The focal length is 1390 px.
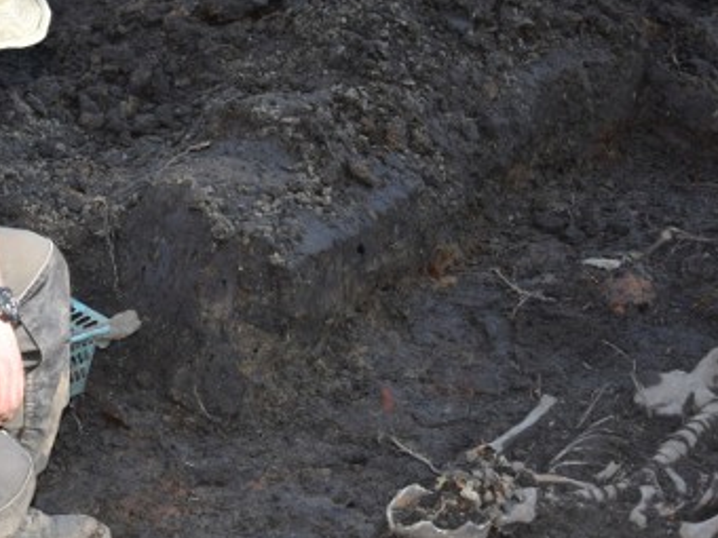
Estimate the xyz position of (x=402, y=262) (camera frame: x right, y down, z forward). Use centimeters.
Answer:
(15, -2, 477)

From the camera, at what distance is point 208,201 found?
4.38 meters

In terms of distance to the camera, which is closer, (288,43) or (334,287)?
(334,287)

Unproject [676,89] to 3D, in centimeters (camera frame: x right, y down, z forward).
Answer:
(132, -75, 588)

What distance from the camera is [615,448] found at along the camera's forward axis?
3997 millimetres

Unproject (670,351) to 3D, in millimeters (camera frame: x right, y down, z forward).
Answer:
(1018, 270, 4630)

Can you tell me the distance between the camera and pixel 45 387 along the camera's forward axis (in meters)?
3.64

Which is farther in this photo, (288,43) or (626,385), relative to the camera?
(288,43)

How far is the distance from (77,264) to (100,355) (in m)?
0.38

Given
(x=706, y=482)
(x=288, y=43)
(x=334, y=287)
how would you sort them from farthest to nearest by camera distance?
(x=288, y=43), (x=334, y=287), (x=706, y=482)

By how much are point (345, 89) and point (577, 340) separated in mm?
1214

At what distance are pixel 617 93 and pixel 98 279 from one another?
2428 mm

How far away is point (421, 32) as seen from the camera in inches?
211

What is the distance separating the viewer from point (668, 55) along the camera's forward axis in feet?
19.7

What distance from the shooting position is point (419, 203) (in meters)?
4.83

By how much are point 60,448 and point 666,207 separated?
104 inches

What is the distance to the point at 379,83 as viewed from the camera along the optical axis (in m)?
5.08

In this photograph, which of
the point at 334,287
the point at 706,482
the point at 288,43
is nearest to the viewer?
the point at 706,482

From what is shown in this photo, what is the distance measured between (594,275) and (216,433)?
1.54 meters

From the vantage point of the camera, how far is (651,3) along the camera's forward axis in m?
6.27

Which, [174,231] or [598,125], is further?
[598,125]

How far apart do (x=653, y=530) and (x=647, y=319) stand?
1230mm

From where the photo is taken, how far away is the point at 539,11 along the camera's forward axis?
224 inches
